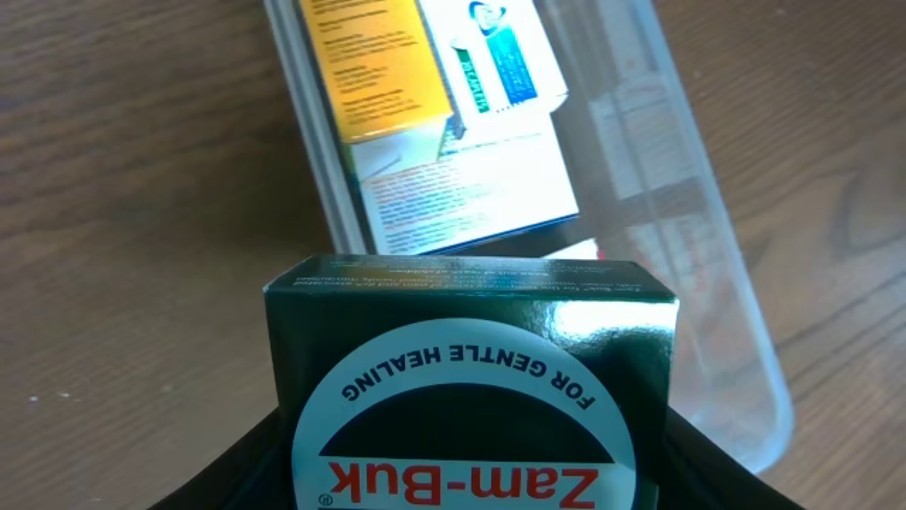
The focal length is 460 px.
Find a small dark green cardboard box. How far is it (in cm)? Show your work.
Location: (473, 369)
Edge pixels: (276, 381), (666, 383)
Span in the image = sqrt((666 - 276)^2 + (383 - 381)^2) = 390 px
Actual span ≈ 5.8 cm
Depth = focal length * actual span / span in the image = 460 * 5.8 / 390 = 6.8 cm
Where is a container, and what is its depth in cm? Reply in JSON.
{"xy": [653, 220], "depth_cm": 26.7}
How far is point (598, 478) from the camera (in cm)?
7.0
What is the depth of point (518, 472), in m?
0.070
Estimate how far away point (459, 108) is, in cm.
19.6
